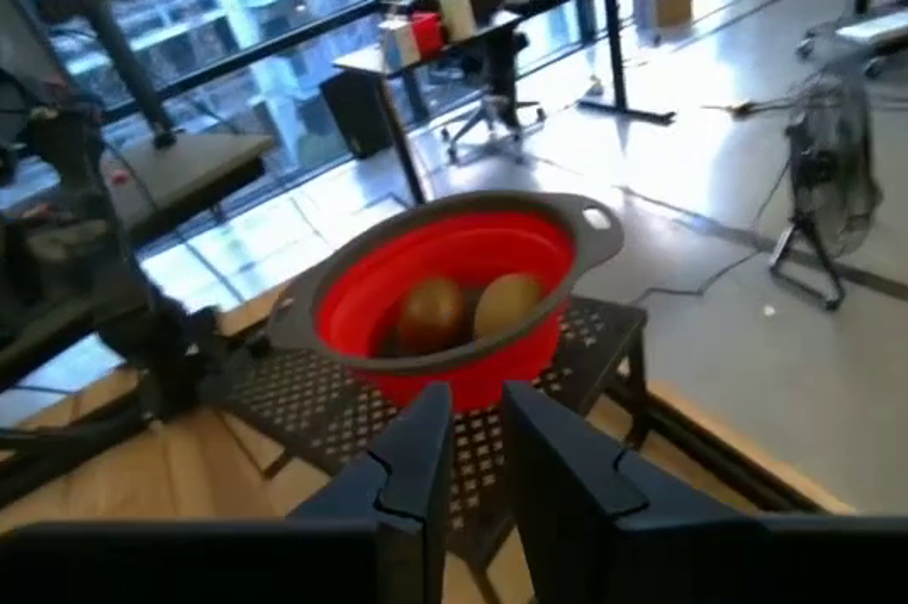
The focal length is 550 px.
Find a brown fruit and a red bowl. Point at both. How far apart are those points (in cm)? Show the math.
Brown fruit: at (513, 294), depth ≈ 36.9 cm
Red bowl: at (479, 236), depth ≈ 44.2 cm
Gap in the image plane ≈ 5.1 cm
Depth gap = 44.2 − 36.9 = 7.3 cm
Straight-line distance = √(gap in the image plane² + depth gap²) = √(5.1² + 7.3²) = 8.9 cm
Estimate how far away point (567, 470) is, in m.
0.07
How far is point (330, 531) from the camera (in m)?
0.03
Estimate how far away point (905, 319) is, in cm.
150.4
